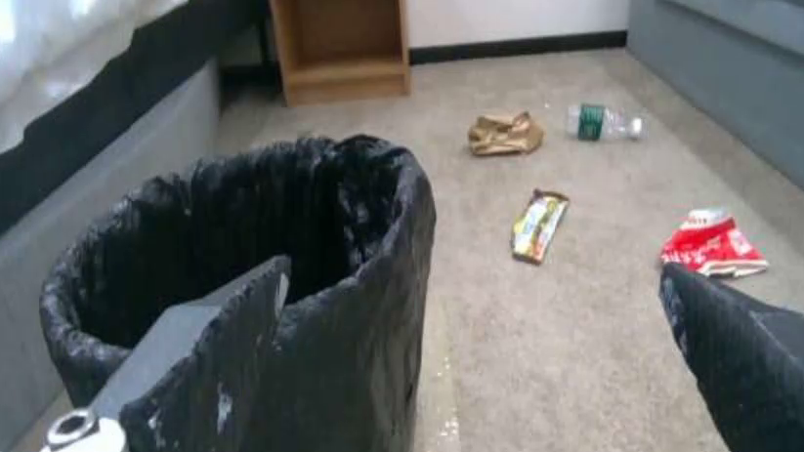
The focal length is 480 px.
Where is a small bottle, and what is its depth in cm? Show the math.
Position in the image: (592, 123)
Opposite edges: (568, 120), (642, 128)
Size in the image = √((642 − 568)² + (128 − 120)²) = 74 px
True size ≈ 17.4 cm
Depth = focal length × true size ÷ size in the image = 480 × 17.4 ÷ 74 = 112.9 cm
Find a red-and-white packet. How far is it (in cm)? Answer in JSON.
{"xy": [709, 243], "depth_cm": 76.4}
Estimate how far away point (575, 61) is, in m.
1.670
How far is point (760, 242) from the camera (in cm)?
80.2
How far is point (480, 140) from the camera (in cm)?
112.6
